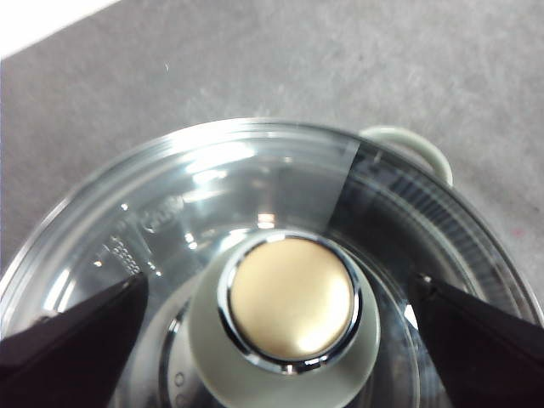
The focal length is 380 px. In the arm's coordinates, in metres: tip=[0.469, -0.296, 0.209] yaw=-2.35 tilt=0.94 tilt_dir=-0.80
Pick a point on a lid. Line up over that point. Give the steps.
Lid: pixel (256, 281)
Spot straight below the gripper: (278, 282)
Error right in the picture ≈ -0.007 m
Error up in the picture ≈ -0.001 m
Picture right, in the arm's axes = (cos(yaw), sin(yaw)) = (cos(-2.35), sin(-2.35)) = (-0.703, -0.711)
Picture up, in the arm's axes = (-sin(yaw), cos(yaw)) = (0.711, -0.703)
Move = error right × picture right + error up × picture up = -0.007 × (-0.703, -0.711) + (-0.001) × (0.711, -0.703) = (0.004, 0.006) m
Target = tip + move = (0.469, -0.296) + (0.004, 0.006) = (0.473, -0.290) m
Length of the move = √(0.004² + 0.006²) = 0.007 m
Lined up before the move (within 0.02 m)? 0.007 < 0.02, so yes
